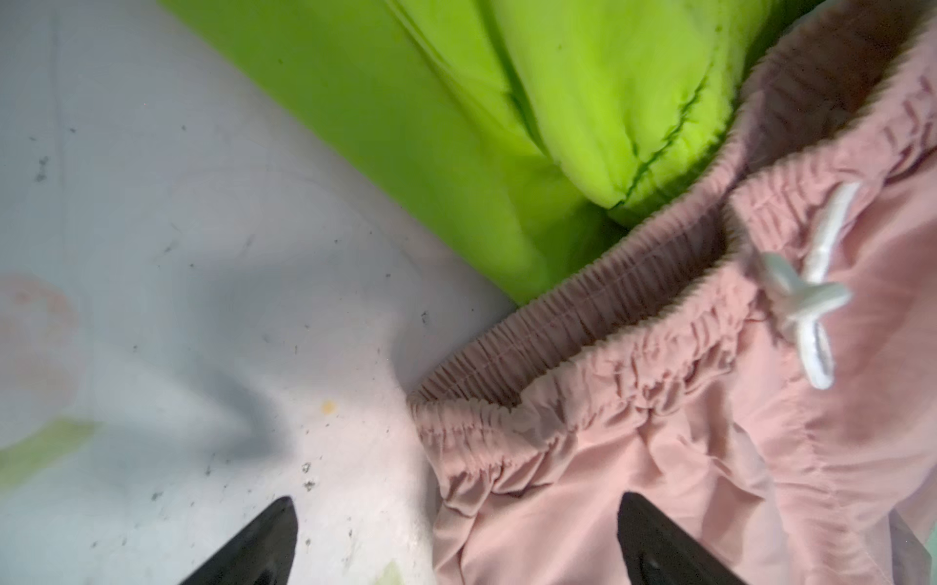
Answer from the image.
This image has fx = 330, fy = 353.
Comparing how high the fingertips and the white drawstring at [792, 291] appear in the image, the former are lower.
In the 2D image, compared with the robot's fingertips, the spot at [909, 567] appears lower.
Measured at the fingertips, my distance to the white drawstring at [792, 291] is 12 centimetres.
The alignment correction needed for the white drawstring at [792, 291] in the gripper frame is 11 centimetres to the right and 5 centimetres up.
